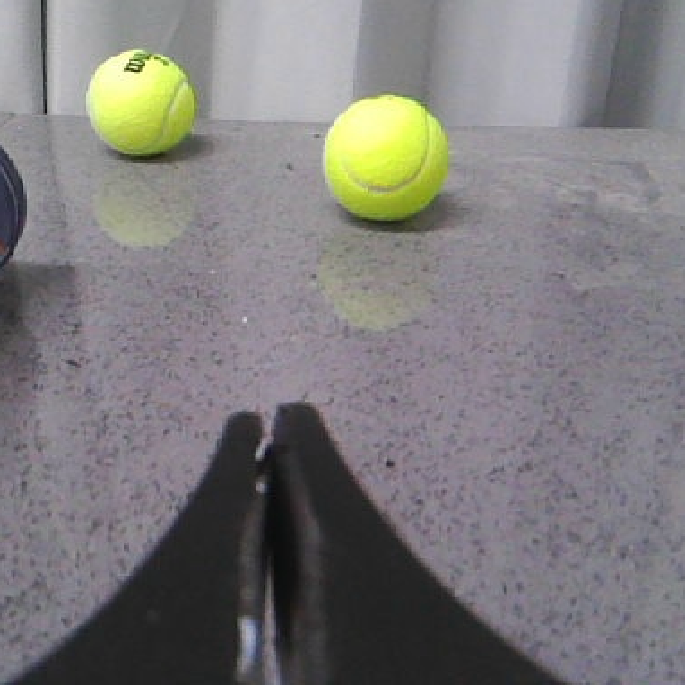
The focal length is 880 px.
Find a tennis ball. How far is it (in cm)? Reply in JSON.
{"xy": [386, 147], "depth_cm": 44.7}
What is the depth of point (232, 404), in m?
0.310
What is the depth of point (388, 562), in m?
0.077
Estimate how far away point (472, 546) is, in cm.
25.0
